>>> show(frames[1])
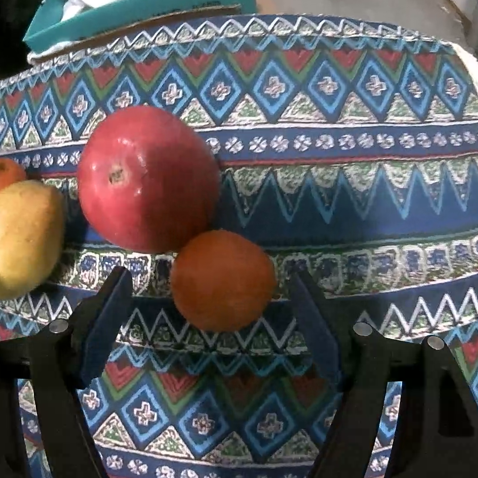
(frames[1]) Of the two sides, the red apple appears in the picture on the left.
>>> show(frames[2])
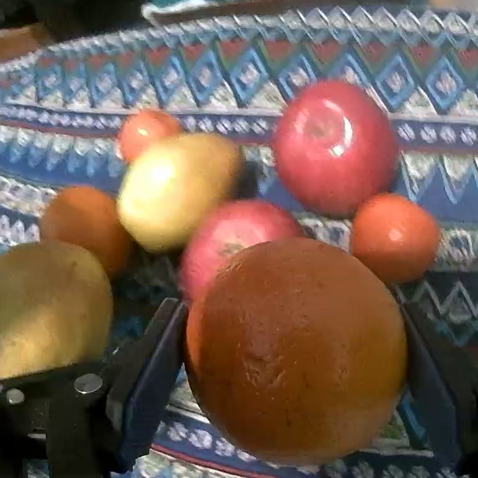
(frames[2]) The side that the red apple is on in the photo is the right.
